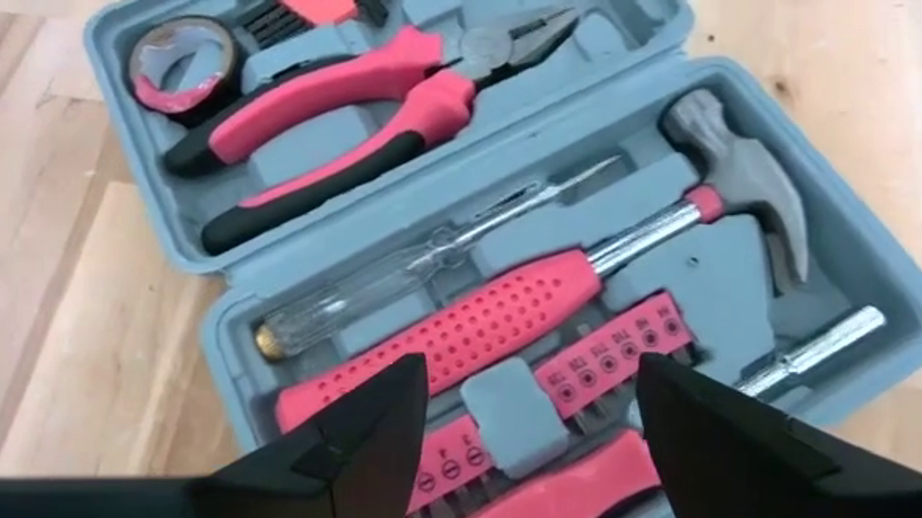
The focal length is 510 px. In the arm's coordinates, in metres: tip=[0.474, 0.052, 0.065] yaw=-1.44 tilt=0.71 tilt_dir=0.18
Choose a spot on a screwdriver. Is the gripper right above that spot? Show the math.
Screwdriver: pixel (300, 324)
Spot straight below the gripper: (526, 398)
Gap right in the image ≈ -0.071 m
Gap up in the image ≈ 0.022 m
Image right, in the arm's axes = (cos(yaw), sin(yaw)) = (cos(-1.44), sin(-1.44)) = (0.130, -0.991)
Image up, in the arm's axes = (-sin(yaw), cos(yaw)) = (0.991, 0.130)
Move = gap right · image right + gap up · image up = -0.071 · (0.130, -0.991) + 0.022 · (0.991, 0.130) = (0.013, 0.073) m
New position = tip + move = (0.474, 0.052) + (0.013, 0.073) = (0.487, 0.125) m
Distance to move = √(0.013² + 0.073²) = 0.074 m
Lined up (within 0.02 m)? 0.074 ≥ 0.02, so no
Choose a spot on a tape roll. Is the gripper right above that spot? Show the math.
Tape roll: pixel (186, 36)
Spot straight below the gripper: (526, 398)
Gap right in the image ≈ -0.128 m
Gap up in the image ≈ 0.136 m
Image right, in the arm's axes = (cos(yaw), sin(yaw)) = (cos(-1.44), sin(-1.44)) = (0.130, -0.991)
Image up, in the arm's axes = (-sin(yaw), cos(yaw)) = (0.991, 0.130)
Move = gap right · image right + gap up · image up = -0.128 · (0.130, -0.991) + 0.136 · (0.991, 0.130) = (0.118, 0.145) m
New position = tip + move = (0.474, 0.052) + (0.118, 0.145) = (0.592, 0.197) m
Distance to move = √(0.118² + 0.145²) = 0.187 m
Lined up (within 0.02 m)? 0.187 ≥ 0.02, so no
